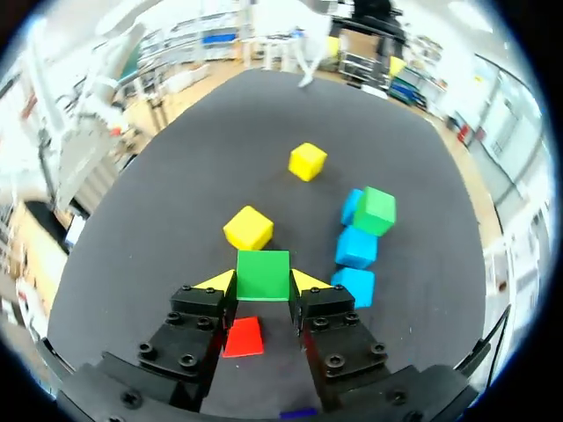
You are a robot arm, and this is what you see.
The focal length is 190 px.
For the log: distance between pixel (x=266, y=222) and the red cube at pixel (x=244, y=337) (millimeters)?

Best guess: 95 mm.

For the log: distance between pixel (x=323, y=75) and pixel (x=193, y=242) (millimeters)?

Best guess: 3720 mm.

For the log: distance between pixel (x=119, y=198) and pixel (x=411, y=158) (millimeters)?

Best guess: 497 mm.

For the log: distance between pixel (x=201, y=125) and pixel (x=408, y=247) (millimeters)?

Best guess: 368 mm.

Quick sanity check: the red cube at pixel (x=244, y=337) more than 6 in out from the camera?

No

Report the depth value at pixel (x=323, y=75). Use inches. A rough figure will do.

Looks like 108 in.

